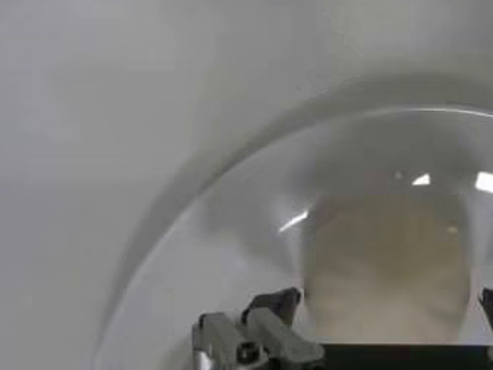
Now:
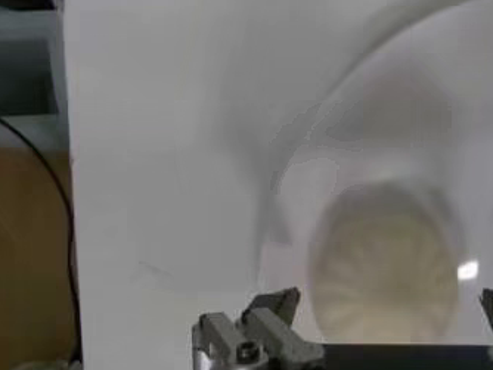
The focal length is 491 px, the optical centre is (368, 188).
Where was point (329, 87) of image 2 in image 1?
[191, 203]
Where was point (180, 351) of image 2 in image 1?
out of view
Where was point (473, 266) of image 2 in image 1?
out of view
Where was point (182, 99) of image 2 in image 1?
[19, 215]
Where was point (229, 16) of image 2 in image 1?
[78, 123]
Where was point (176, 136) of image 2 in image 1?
[10, 257]
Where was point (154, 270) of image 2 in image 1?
out of view
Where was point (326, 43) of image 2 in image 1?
[188, 154]
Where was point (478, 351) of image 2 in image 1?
on the gripper
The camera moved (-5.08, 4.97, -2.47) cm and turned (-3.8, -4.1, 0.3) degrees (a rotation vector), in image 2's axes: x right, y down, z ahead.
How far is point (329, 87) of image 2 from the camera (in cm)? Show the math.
Same point in image 1: (191, 203)
Lens distortion: small
With the camera's turn undone = (191, 203) rotated by (3.8, 4.1, -0.3) degrees = (230, 171)
Parallax in x = 230 - 329 = -99 px
Pixels from centre = 230 - 368 = -138 px
Depth = (focal length * move right - pixels from centre * move ahead) / parallax = (491 * (-5.08) - (-138) * (-2.47)) / (-99) = (-2494.28 - 340.86) / (-99) = -2835.14 / (-99) = 28.6 cm
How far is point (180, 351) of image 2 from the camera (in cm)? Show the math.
Same point in image 1: out of view, so can't triangulate
Estimated depth ~ 28.8 cm
